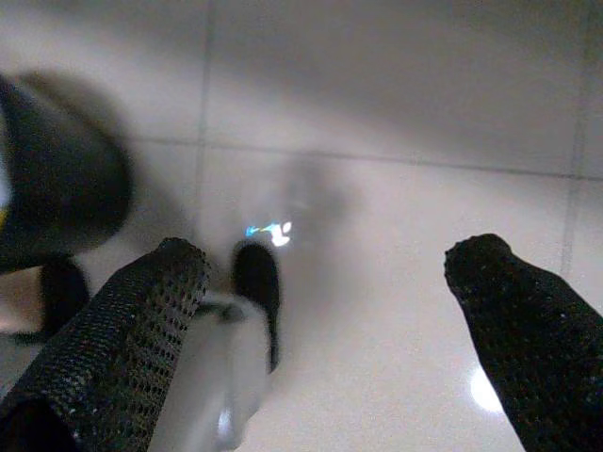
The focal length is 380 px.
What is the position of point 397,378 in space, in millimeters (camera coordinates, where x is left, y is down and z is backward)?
(-150, 240, -567)

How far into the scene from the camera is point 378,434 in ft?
1.885

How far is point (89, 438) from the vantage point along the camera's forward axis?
53 millimetres

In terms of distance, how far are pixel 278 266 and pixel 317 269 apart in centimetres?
5.7

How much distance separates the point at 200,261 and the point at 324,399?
548 mm

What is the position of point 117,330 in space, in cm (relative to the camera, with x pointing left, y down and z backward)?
(3.0, 1.9, -6.3)

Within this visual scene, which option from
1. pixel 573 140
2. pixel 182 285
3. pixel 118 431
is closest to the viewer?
pixel 118 431

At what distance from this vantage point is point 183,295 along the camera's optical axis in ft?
0.282

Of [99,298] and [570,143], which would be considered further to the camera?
[570,143]

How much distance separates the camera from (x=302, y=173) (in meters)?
0.551

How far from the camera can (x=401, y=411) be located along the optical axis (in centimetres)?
57.0

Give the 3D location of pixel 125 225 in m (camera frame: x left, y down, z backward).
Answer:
(0.258, 0.010, -0.571)

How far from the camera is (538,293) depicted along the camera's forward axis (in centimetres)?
7.0

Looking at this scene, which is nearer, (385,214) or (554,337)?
(554,337)

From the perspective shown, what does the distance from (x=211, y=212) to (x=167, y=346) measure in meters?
0.494

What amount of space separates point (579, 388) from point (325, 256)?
50.1 centimetres

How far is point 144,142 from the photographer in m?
0.559

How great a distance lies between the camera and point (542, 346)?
0.216ft

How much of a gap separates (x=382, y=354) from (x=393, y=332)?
37 mm

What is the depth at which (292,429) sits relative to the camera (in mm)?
578

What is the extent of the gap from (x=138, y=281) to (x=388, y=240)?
50.6 cm

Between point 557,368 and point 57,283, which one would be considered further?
point 57,283

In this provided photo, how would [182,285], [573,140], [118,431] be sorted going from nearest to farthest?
[118,431] < [182,285] < [573,140]
